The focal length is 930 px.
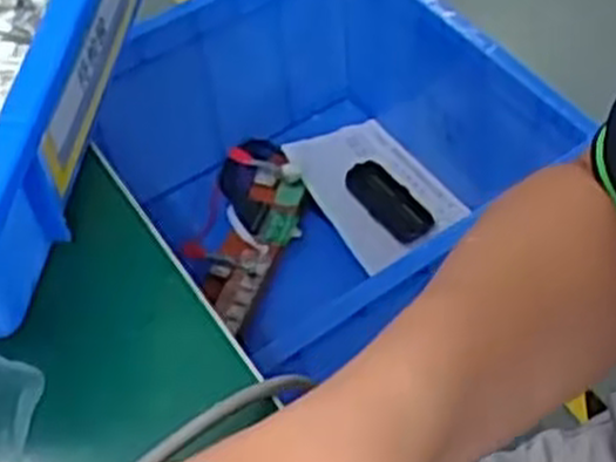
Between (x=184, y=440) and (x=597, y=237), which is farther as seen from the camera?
(x=597, y=237)

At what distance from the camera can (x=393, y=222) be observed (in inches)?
40.79

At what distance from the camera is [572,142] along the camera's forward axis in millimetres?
812

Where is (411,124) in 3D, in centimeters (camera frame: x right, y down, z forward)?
(12.2, -12.5, 108.9)

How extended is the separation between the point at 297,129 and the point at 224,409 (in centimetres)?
84.9

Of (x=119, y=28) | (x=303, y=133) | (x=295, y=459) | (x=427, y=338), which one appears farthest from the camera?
(x=303, y=133)

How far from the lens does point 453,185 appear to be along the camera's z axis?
3.422ft

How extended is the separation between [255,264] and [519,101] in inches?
12.70

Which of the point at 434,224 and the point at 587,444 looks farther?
the point at 434,224

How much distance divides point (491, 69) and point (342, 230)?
249mm

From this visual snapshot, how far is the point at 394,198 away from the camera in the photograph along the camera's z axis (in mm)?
1042

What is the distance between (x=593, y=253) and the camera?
38.1 cm

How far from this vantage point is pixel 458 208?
104.9 centimetres

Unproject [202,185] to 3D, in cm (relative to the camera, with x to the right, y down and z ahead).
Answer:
(-12.2, -5.3, 110.0)

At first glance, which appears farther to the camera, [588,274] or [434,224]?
[434,224]

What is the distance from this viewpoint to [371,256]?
1015mm

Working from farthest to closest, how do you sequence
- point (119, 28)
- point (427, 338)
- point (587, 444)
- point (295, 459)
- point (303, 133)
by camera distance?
point (303, 133) > point (587, 444) > point (119, 28) > point (427, 338) > point (295, 459)

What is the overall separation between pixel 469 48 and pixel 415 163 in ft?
0.65

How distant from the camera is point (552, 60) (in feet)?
6.23

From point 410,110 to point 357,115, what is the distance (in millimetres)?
110

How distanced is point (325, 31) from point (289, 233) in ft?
0.84

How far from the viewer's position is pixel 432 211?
3.458ft

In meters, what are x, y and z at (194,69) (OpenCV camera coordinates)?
(-0.121, -0.174, 1.012)
